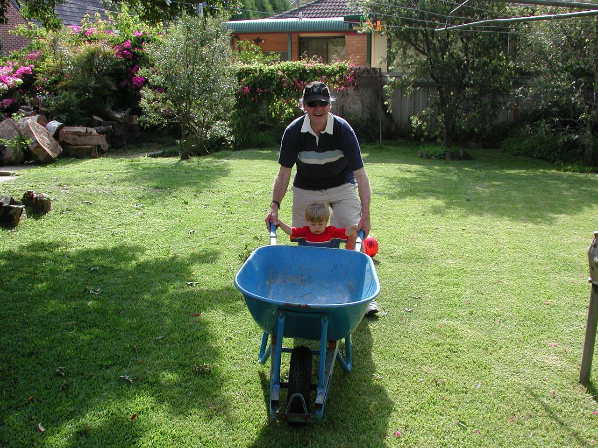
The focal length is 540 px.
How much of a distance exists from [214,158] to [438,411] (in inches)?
388

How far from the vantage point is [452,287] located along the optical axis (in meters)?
4.74

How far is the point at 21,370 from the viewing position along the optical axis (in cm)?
325

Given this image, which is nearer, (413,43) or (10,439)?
(10,439)

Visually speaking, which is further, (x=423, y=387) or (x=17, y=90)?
(x=17, y=90)

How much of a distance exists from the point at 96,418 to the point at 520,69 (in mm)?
12265

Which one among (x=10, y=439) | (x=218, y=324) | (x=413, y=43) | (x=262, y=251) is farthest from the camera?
(x=413, y=43)

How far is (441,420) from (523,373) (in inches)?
31.5

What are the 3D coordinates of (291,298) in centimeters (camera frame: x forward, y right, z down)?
(331, -4, 46)

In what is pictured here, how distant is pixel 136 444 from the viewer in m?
2.66

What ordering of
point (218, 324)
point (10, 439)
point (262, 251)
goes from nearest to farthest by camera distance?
point (10, 439)
point (262, 251)
point (218, 324)

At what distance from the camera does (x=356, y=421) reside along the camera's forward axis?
2883 mm

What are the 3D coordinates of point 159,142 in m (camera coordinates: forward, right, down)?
(14.59, -3.77, -2.21)

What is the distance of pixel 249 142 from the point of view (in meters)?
14.1

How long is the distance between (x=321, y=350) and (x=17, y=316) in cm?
254

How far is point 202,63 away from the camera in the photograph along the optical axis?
11422 millimetres

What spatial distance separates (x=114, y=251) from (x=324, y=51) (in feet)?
56.8

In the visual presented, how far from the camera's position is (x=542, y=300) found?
448 cm

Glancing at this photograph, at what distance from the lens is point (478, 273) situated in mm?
5078

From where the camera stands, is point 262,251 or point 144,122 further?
point 144,122

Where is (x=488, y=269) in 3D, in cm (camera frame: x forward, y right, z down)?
(519, 183, 44)

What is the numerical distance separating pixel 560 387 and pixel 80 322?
10.6ft

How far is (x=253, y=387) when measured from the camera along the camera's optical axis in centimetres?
319
